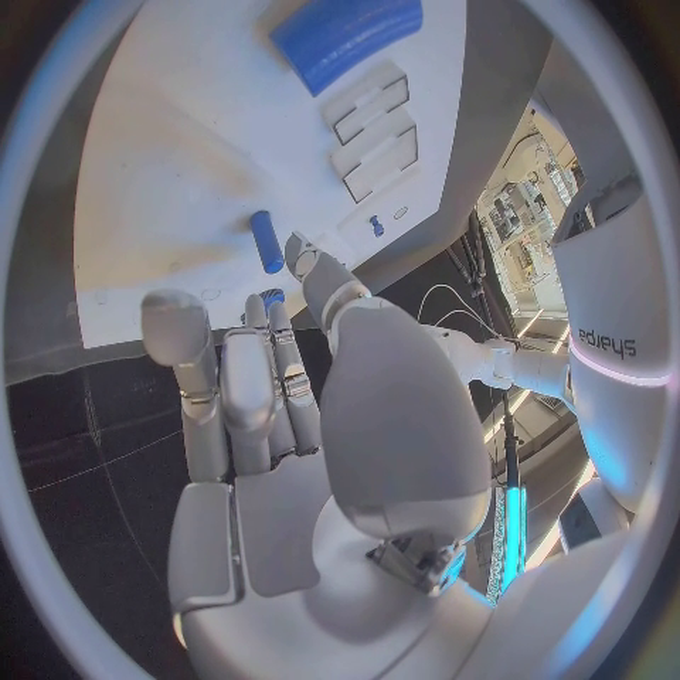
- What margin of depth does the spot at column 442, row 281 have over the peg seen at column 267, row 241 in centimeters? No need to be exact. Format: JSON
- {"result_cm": 57}
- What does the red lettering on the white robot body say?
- The lettering is dark, not red; it reads "sharpa".
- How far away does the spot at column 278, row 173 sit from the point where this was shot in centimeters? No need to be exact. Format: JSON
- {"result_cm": 11}
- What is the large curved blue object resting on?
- It is resting on the white tabletop.
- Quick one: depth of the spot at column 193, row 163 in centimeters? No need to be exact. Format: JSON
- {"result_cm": 7}
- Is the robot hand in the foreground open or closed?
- The hand is open, with nothing held between its thumb and fingers.
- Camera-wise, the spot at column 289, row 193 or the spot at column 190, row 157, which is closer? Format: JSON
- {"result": "spot at column 190, row 157"}
